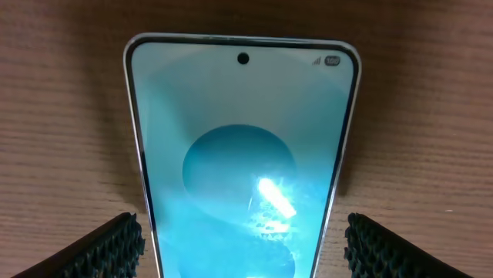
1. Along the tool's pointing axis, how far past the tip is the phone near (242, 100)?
7 mm
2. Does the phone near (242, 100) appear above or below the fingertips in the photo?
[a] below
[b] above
[b]
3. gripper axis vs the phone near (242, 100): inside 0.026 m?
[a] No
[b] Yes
[a]
